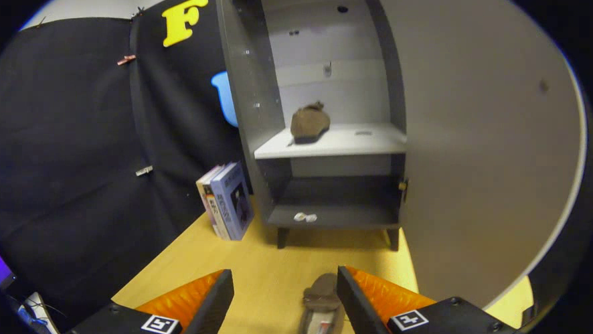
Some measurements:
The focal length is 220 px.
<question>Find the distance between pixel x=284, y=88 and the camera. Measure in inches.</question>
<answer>About 26.9 in.</answer>
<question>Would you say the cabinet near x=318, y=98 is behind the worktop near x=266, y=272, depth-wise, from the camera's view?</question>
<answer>Yes.</answer>
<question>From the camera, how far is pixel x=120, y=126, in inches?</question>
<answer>Roughly 27.9 in from the viewpoint.</answer>
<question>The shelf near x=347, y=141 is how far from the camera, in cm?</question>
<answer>It's 46.5 cm away.</answer>
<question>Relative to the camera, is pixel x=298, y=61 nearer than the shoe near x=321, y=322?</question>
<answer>No.</answer>
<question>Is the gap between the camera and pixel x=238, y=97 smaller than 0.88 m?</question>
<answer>Yes.</answer>
